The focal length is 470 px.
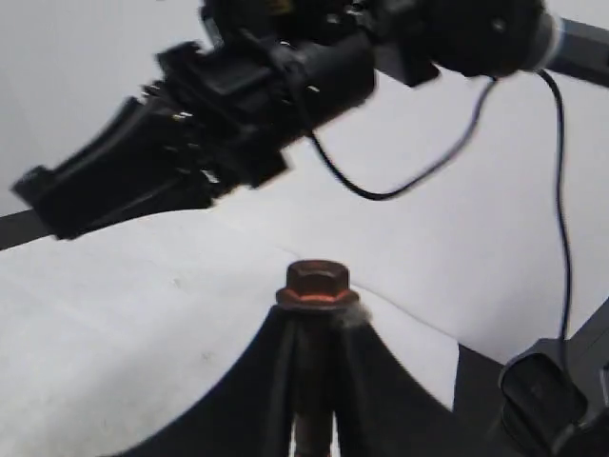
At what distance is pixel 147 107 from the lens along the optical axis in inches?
8.72

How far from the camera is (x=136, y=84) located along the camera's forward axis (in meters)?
0.837

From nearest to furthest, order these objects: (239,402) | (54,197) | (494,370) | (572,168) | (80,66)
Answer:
(239,402), (54,197), (572,168), (494,370), (80,66)

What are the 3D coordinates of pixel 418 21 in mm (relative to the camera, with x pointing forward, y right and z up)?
(258, 61, 102)

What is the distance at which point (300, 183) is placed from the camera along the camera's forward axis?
2.561 feet

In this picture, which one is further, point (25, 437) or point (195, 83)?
point (25, 437)

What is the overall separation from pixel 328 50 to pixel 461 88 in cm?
42.1

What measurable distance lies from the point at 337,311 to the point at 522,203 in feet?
2.036

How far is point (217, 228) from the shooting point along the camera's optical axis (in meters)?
0.853

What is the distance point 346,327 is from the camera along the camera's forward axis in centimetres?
10.1

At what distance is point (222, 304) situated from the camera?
0.647 m

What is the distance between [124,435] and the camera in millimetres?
424

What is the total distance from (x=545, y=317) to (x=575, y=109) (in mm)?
309

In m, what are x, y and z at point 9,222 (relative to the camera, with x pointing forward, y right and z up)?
(0.666, -0.414, -0.020)

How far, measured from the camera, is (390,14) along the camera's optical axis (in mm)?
251

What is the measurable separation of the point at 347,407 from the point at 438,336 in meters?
0.731

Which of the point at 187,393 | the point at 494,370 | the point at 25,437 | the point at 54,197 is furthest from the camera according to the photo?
the point at 494,370

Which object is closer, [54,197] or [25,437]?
[54,197]

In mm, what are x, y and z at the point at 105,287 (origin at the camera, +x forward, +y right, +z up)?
(603, -255, -101)

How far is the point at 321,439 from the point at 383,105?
1.955 ft

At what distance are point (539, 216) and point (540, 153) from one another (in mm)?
89

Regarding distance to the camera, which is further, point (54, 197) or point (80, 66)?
point (80, 66)

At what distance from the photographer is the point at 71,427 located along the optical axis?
0.414 m
